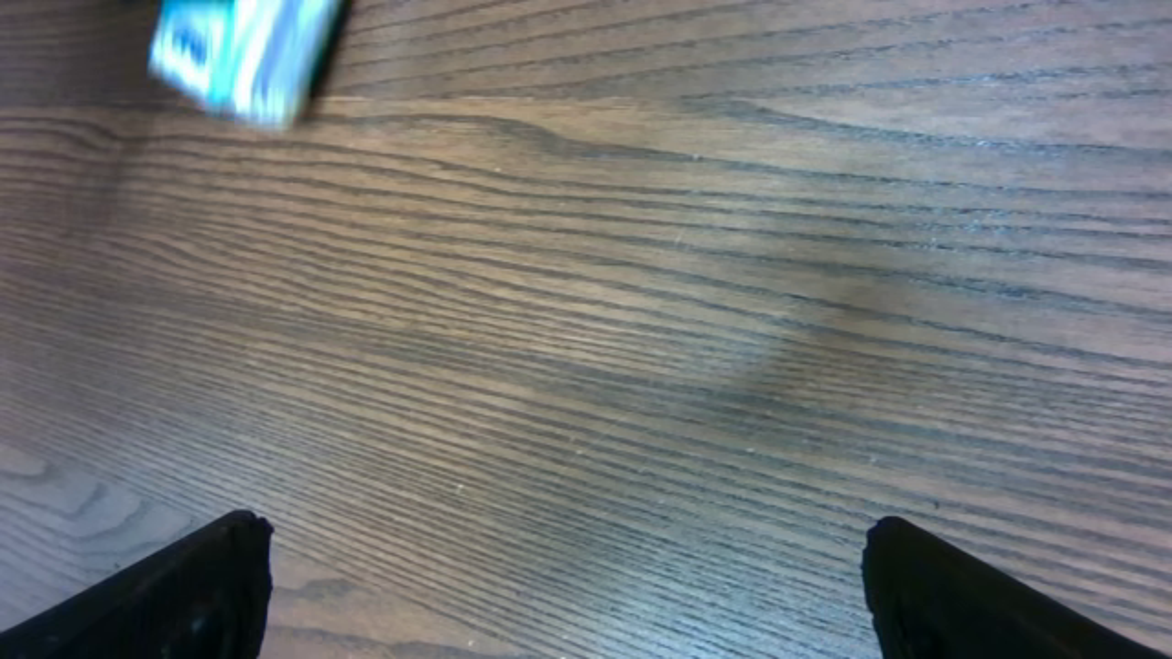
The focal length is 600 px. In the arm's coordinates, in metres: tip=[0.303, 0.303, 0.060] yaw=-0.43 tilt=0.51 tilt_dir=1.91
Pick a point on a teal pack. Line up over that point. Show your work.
Teal pack: at (238, 48)
Where the gripper would land: (674, 442)
Error right in the image ≈ -0.136 m
Error up in the image ≈ 0.115 m
Image right, in the arm's axes = (cos(yaw), sin(yaw)) = (cos(-0.43), sin(-0.43)) = (0.909, -0.417)
Image up, in the arm's axes = (-sin(yaw), cos(yaw)) = (0.417, 0.909)
Move = error right * image right + error up * image up = -0.136 * (0.909, -0.417) + 0.115 * (0.417, 0.909) = (-0.076, 0.161) m
New position = tip + move = (0.303, 0.303) + (-0.076, 0.161) = (0.227, 0.464) m
Distance to move = sqrt((-0.076)^2 + 0.161^2) = 0.178 m
Lined up already (within 0.02 m)? 0.178 >= 0.02, so no
